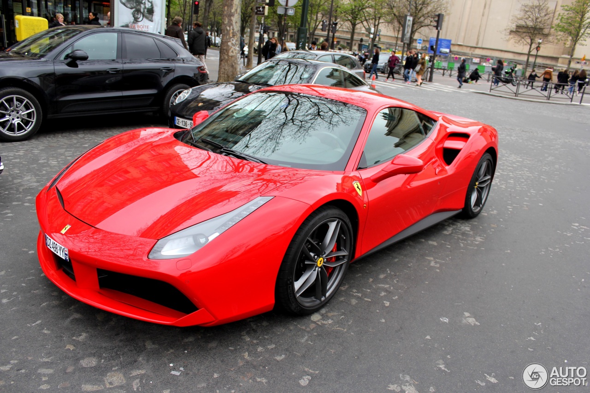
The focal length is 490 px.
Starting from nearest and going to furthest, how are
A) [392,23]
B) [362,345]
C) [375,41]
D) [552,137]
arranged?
[362,345]
[552,137]
[392,23]
[375,41]

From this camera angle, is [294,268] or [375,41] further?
[375,41]

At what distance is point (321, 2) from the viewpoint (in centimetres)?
5369

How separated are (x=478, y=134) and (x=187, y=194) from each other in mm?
3297

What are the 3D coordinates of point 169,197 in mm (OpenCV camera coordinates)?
(-696, 8, 2709)

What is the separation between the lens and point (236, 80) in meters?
8.59

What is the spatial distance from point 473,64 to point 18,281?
55.8 metres

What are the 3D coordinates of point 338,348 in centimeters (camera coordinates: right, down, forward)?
(24, 86, 275)

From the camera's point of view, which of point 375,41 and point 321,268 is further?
point 375,41

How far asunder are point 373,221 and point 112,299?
1.77 m

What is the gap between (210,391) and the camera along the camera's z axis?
90.4 inches

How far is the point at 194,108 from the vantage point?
704 centimetres

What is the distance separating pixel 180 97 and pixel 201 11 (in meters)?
70.2

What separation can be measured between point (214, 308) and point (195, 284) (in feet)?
0.59

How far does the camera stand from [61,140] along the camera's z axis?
6.93m

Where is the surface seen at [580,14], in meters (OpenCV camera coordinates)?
(27.58, -17.63, 47.25)

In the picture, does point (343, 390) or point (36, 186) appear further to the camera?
point (36, 186)

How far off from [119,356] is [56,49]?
595cm

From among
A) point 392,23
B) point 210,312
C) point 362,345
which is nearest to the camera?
point 210,312

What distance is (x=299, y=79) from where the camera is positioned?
823cm

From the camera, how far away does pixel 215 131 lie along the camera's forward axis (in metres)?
3.72

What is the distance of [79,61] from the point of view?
716 cm

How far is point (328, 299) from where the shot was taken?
10.3 ft
